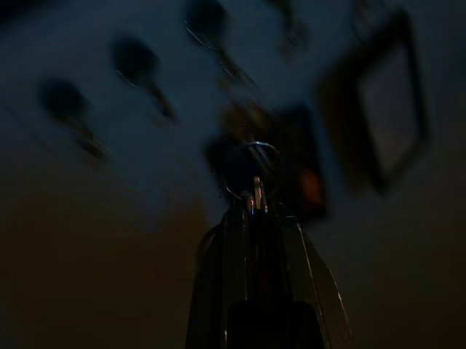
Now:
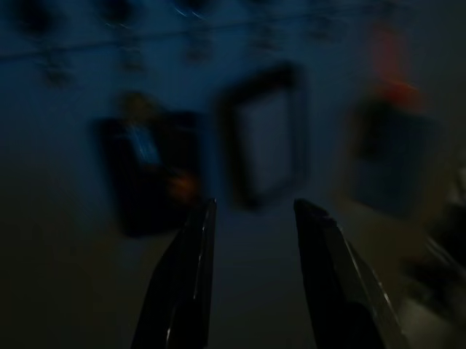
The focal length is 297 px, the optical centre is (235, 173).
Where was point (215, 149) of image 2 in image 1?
[331, 137]
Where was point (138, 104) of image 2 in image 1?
[248, 115]
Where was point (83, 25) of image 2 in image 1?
[182, 52]
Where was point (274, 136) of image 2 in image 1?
[394, 104]
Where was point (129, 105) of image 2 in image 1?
[239, 119]
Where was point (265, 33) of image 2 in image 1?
out of view
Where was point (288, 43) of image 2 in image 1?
out of view
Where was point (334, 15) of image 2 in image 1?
out of view
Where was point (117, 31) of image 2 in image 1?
[214, 47]
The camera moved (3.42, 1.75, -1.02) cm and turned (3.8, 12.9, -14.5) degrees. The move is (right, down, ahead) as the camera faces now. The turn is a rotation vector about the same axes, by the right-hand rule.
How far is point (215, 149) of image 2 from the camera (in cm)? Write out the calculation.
Same point in image 1: (331, 137)
Lens distortion: small
With the camera's turn undone = (331, 137) rotated by (-3.8, -12.9, 14.5) degrees = (265, 174)
Shift in x = 265 - 215 = 50 px
Pixels from centre = 265 - 235 = 30 px
Depth = (focal length * move right - pixels from centre * move ahead) / shift = (297 * 3.42 - 30 * (-1.02)) / 50 = (1015.74 - (-30.6)) / 50 = 1046.34 / 50 = 20.9 cm
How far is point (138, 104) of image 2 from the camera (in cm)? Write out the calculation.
Same point in image 1: (248, 115)
Lens distortion: small
With the camera's turn undone = (248, 115) rotated by (-3.8, -12.9, 14.5) degrees = (193, 131)
Shift in x = 193 - 138 = 55 px
Pixels from centre = 193 - 235 = -42 px
Depth = (focal length * move right - pixels from centre * move ahead) / shift = (297 * 3.42 - (-42) * (-1.02)) / 55 = (1015.74 - 42.84) / 55 = 972.9 / 55 = 17.7 cm
